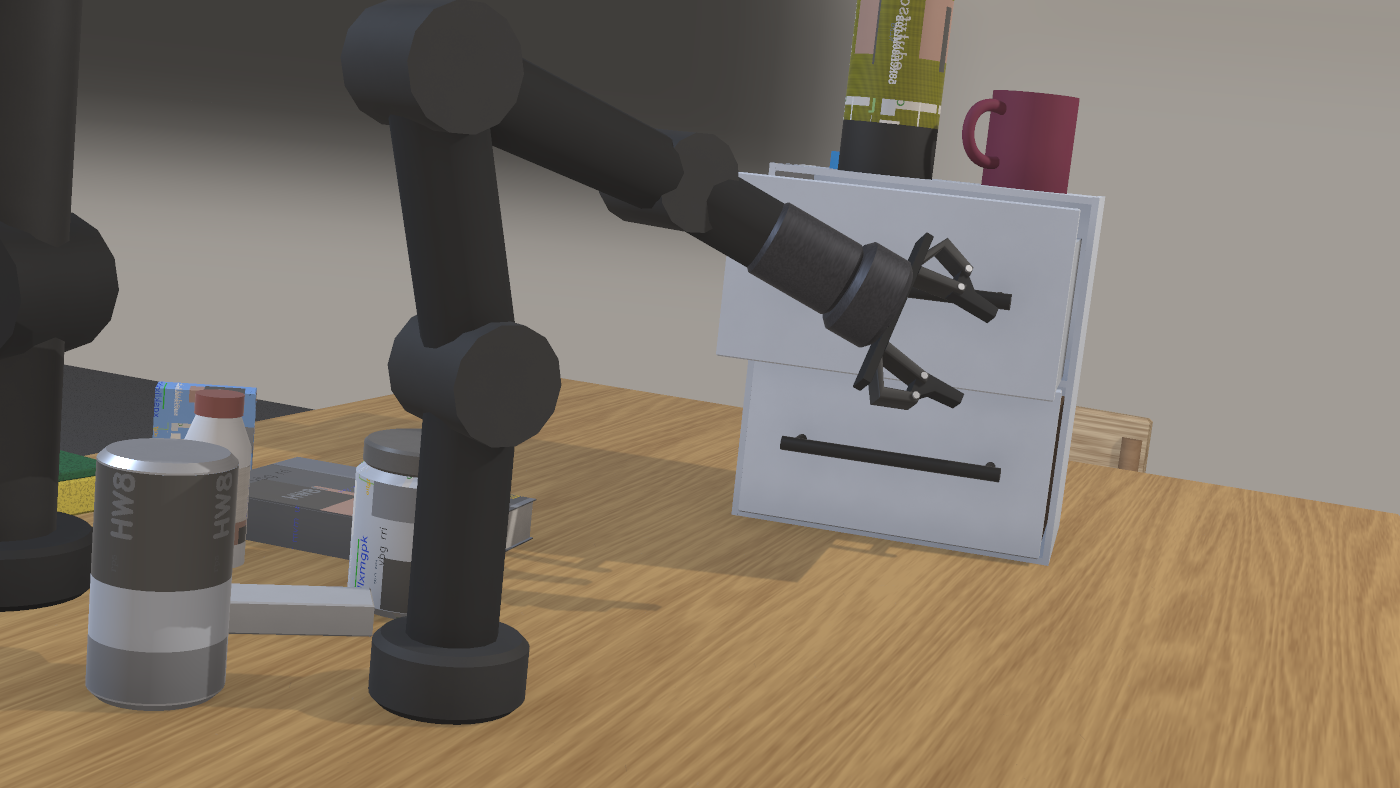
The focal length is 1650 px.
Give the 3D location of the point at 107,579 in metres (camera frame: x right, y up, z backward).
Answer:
(-0.281, -0.088, -0.783)

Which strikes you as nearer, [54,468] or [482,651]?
[482,651]

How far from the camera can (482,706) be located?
0.82m

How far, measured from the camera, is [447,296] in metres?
0.79

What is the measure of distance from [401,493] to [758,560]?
333 millimetres

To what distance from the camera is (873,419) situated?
1292 millimetres

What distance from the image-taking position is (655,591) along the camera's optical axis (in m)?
1.09

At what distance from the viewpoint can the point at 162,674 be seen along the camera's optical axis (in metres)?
0.79

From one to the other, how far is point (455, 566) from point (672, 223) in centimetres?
28.0

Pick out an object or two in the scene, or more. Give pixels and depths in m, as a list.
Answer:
- mug [1024,140]: 1.298 m

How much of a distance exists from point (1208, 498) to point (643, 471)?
22.71 inches

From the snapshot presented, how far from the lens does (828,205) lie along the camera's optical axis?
1.15 m

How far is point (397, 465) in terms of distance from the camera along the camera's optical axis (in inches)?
37.83

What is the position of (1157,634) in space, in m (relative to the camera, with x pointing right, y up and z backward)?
(0.310, -0.163, -1.118)

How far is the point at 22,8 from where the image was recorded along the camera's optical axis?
881mm

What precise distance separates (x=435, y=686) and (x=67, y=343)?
0.32 meters

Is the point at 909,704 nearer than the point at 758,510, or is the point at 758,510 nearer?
the point at 909,704

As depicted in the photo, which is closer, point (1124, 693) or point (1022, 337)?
point (1124, 693)
